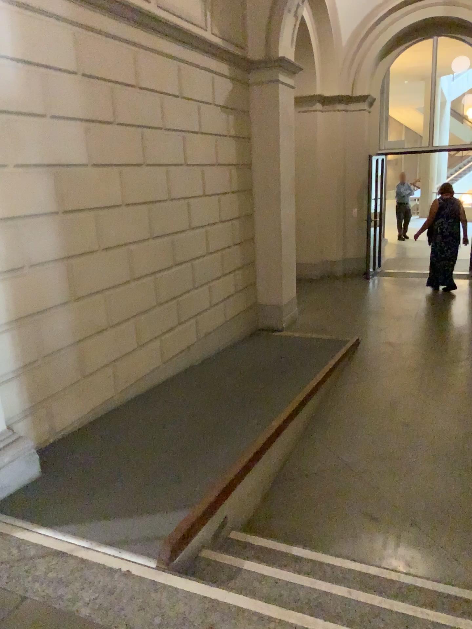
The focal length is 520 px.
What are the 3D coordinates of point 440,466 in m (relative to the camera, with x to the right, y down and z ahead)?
(1.33, 1.01, 3.44)

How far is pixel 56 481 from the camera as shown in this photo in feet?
9.23

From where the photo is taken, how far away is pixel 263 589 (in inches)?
82.9

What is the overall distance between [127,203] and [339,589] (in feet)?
9.49

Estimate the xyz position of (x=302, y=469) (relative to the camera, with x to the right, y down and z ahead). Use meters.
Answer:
(0.44, 1.05, 3.49)

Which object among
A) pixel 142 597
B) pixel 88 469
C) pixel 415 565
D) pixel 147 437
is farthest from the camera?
pixel 147 437

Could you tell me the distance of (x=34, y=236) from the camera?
10.0ft

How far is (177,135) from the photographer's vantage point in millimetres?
4504

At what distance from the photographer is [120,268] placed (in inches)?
152

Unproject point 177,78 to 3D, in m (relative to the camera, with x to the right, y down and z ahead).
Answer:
(-0.51, -1.99, 4.45)

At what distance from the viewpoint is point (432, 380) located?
4762mm

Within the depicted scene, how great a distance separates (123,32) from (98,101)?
0.62 metres

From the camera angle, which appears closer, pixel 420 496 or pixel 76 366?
pixel 420 496

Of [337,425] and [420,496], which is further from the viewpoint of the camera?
[337,425]

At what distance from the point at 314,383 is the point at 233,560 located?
214 centimetres

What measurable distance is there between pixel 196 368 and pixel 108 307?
134cm

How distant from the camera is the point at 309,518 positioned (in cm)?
299

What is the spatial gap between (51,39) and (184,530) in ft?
9.31

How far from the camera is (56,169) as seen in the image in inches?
126

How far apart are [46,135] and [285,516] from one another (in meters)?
2.62

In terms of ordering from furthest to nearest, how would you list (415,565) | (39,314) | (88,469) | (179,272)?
(179,272) → (39,314) → (88,469) → (415,565)

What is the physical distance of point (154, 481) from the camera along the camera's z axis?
2797 mm

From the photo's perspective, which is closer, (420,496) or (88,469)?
(88,469)
